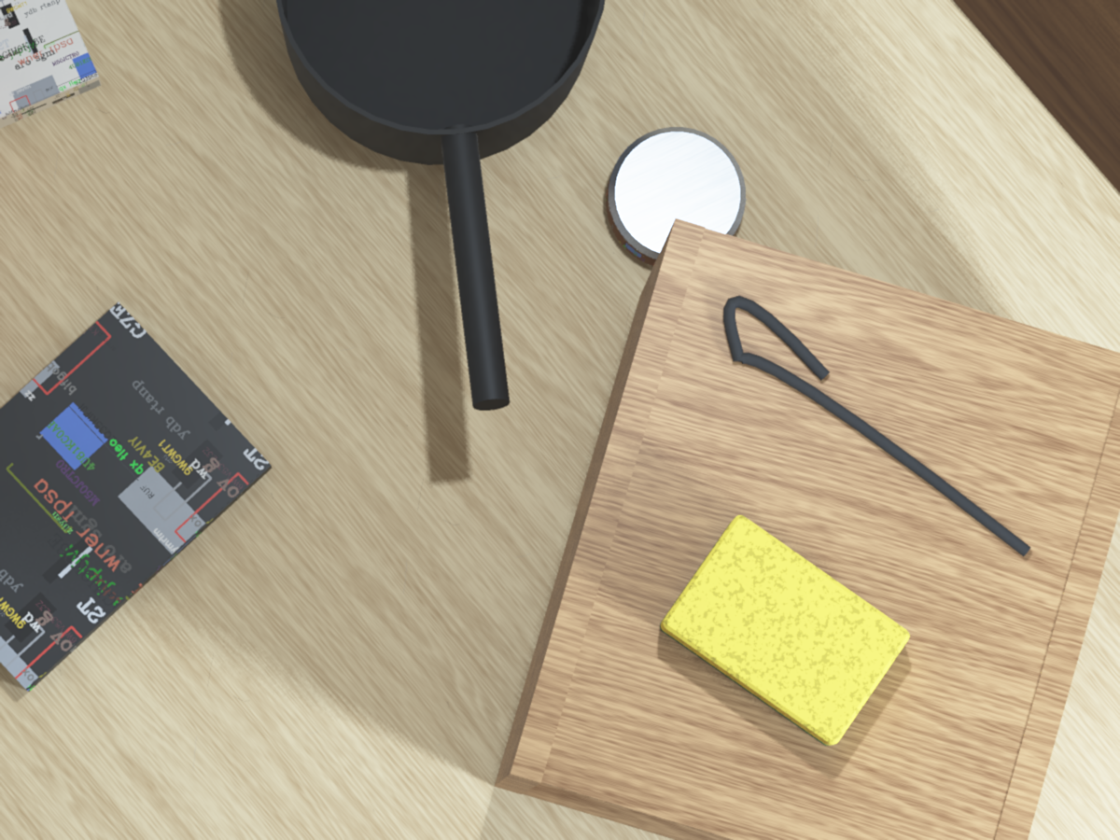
Query: Compute the depth of the sponge at pixel [784, 631] in camera coordinates.
Result: 2.08 meters
Query: What is the distance between the camera and the can at pixel [673, 189]?
Result: 2.39 meters
Query: Compute the depth of the book at pixel [104, 486] in camera coordinates.
Result: 2.37 meters
Query: Distance of pixel [371, 57] from the lens?
Result: 2.42 meters
Query: Camera distance of pixel [531, 135]?
Result: 2.42 meters
Query: Checking: how far is pixel [505, 27] from my camera right now?
Result: 2.43 meters
